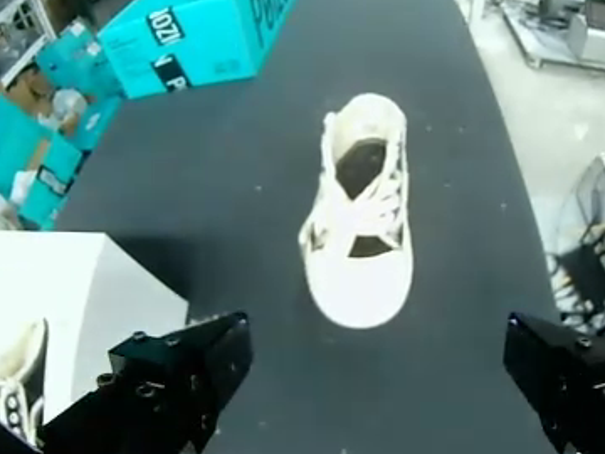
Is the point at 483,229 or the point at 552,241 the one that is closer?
the point at 483,229

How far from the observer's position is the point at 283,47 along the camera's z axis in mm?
604

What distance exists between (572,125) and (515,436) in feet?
5.312

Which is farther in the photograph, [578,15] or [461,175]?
[578,15]

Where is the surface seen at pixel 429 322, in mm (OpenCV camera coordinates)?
(113, 90, 305)

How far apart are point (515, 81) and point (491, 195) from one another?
5.177 feet

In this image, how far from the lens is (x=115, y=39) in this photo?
19.79 inches

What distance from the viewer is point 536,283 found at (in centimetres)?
29.5

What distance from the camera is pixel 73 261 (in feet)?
0.800

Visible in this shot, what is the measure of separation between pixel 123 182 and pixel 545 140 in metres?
1.541

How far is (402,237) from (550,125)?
4.924ft

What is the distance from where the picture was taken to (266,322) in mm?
339

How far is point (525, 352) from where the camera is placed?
83 millimetres

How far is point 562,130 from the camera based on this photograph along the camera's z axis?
1254 mm

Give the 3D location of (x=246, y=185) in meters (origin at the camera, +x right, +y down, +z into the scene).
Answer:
(-0.070, -0.050, 0.436)

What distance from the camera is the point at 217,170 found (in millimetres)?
460

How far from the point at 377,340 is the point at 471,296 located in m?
0.099

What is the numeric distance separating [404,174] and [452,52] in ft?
1.225

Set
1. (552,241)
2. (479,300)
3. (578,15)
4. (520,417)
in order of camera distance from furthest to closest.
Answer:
(578,15) > (552,241) > (479,300) > (520,417)

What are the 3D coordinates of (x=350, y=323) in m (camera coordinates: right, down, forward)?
(0.040, 0.085, 0.304)

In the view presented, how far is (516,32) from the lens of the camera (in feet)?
5.271

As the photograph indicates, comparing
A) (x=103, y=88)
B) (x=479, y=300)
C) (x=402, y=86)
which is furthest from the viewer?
(x=103, y=88)

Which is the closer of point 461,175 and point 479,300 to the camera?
point 479,300
